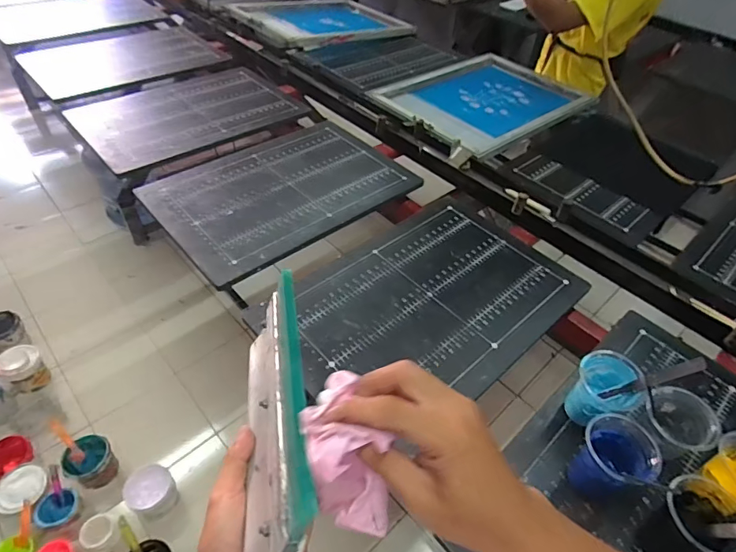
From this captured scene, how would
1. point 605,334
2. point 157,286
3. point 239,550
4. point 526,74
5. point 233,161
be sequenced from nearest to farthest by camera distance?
point 239,550, point 605,334, point 233,161, point 526,74, point 157,286

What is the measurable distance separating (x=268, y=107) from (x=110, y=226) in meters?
1.14

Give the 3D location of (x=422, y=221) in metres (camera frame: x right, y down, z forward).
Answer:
(0.126, -0.125, 1.028)

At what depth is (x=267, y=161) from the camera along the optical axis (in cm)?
113.3

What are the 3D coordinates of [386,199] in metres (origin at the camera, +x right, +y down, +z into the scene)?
(0.045, -0.189, 1.097)

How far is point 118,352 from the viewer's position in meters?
1.58

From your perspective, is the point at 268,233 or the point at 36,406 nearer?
the point at 268,233

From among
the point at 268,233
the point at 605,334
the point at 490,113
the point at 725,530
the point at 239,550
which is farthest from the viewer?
the point at 490,113

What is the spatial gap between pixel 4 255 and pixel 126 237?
0.45 metres

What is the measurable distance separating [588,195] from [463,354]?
0.68m

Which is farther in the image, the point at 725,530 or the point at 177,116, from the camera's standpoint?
the point at 177,116

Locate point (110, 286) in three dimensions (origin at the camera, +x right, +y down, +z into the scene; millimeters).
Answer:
(-1019, 43, 1763)

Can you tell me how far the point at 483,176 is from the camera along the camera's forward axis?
44.80 inches

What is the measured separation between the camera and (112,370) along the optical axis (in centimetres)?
154.1

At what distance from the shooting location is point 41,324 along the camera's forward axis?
162.4 centimetres

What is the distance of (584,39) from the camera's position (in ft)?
4.80

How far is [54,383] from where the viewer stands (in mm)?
1481

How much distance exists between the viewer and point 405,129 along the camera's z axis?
1243mm

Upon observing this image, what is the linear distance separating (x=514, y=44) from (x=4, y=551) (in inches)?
107.25

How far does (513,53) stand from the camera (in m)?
2.31

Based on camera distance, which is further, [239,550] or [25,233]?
[25,233]

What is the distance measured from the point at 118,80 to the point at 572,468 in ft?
5.46

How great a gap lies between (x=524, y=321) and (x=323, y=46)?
4.299 feet
